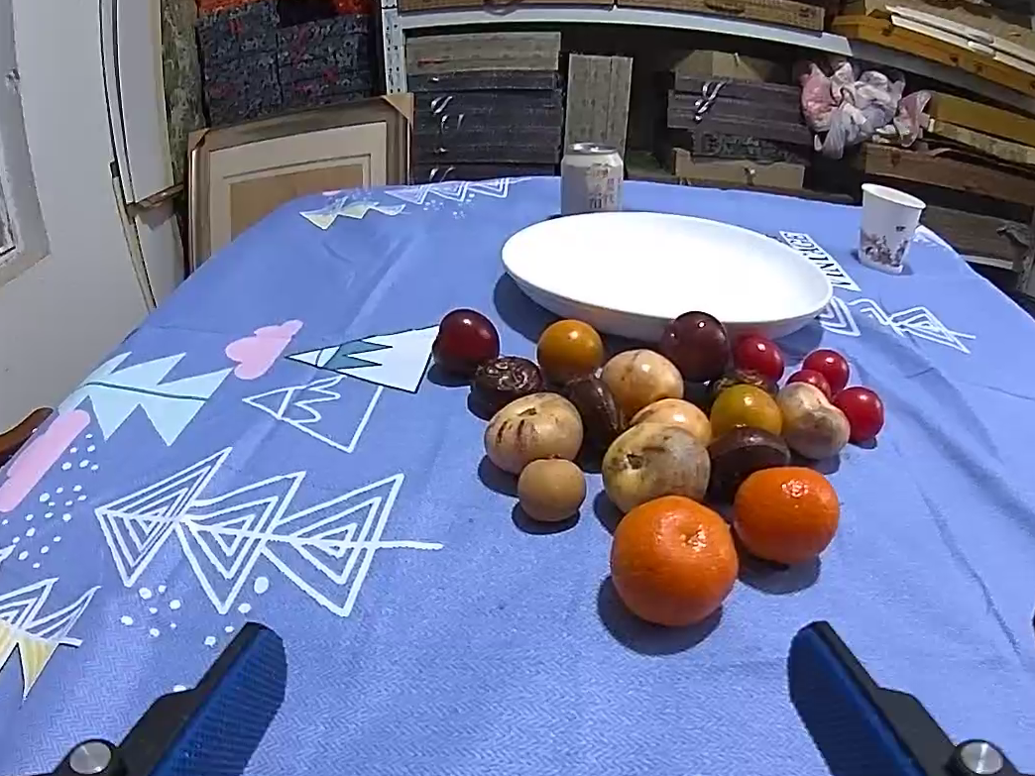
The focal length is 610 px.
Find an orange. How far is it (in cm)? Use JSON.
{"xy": [673, 556], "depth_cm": 20.3}
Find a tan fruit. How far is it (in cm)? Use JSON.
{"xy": [651, 462], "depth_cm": 24.8}
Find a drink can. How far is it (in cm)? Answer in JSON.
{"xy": [591, 170], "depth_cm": 56.4}
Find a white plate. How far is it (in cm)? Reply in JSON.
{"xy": [624, 274], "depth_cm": 48.9}
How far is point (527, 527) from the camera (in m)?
0.27
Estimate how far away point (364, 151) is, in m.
1.35
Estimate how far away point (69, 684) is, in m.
0.18
